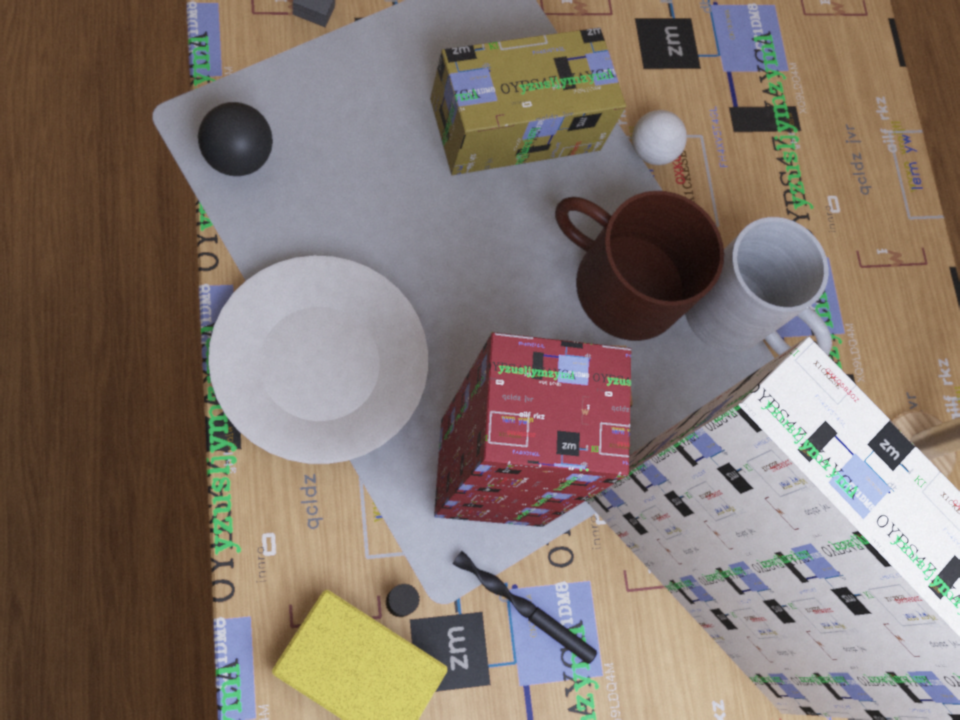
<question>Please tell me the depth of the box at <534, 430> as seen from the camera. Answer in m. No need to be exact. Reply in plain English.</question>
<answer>Roughly 0.55 m from the viewpoint.</answer>
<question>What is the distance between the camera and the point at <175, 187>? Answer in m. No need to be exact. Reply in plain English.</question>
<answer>Around 1.62 m.</answer>
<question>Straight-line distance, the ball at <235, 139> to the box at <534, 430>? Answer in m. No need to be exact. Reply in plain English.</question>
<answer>Estimated: 0.33 m.</answer>
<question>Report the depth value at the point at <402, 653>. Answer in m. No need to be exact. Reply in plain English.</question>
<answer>Approximately 0.67 m.</answer>
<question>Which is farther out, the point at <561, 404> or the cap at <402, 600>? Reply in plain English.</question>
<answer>The cap at <402, 600> is deeper.</answer>
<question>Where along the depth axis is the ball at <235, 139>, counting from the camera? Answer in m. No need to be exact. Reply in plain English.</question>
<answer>I'd say 0.73 m.</answer>
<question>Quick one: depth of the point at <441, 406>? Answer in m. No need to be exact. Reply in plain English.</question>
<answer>Roughly 0.75 m.</answer>
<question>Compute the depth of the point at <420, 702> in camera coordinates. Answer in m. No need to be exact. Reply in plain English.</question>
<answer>0.66 m, roughly.</answer>
